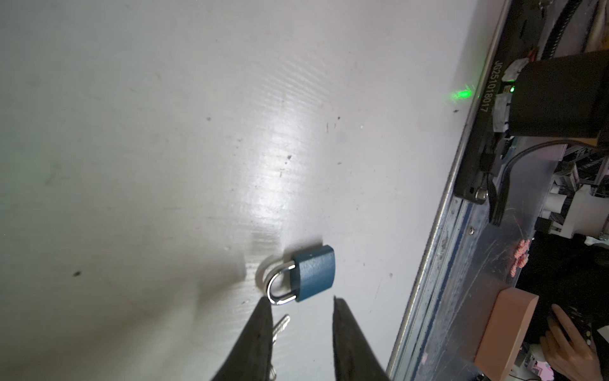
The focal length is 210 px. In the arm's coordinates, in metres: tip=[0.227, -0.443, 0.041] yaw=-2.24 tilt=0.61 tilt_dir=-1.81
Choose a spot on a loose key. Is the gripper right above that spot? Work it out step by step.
Loose key: pixel (281, 325)
Going straight down, the gripper lands at: (276, 281)
Gap right in the image ~ 0.004 m
Gap up in the image ~ -0.029 m
Image right, in the arm's axes = (cos(yaw), sin(yaw)) = (cos(-2.24), sin(-2.24)) = (-0.620, -0.784)
Image up, in the arm's axes = (-sin(yaw), cos(yaw)) = (0.784, -0.620)
Move = gap right * image right + gap up * image up = 0.004 * (-0.620, -0.784) + (-0.029) * (0.784, -0.620) = (-0.025, 0.015) m
Target = tip + move = (0.227, -0.443) + (-0.025, 0.015) = (0.202, -0.428) m
Length of the move = sqrt((-0.025)**2 + 0.015**2) = 0.029 m
Lined up (within 0.02 m)? 0.029 >= 0.02, so no
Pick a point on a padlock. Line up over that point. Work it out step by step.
Padlock: pixel (312, 273)
Going straight down, the gripper lands at: (276, 281)
Gap right in the image ~ 0.018 m
Gap up in the image ~ 0.003 m
Image right, in the arm's axes = (cos(yaw), sin(yaw)) = (cos(-2.24), sin(-2.24)) = (-0.620, -0.784)
Image up, in the arm's axes = (-sin(yaw), cos(yaw)) = (0.784, -0.620)
Move = gap right * image right + gap up * image up = 0.018 * (-0.620, -0.784) + 0.003 * (0.784, -0.620) = (-0.009, -0.016) m
Target = tip + move = (0.227, -0.443) + (-0.009, -0.016) = (0.218, -0.459) m
Length of the move = sqrt((-0.009)**2 + (-0.016)**2) = 0.018 m
Lined up before the move (within 0.02 m)? 0.018 < 0.02, so yes
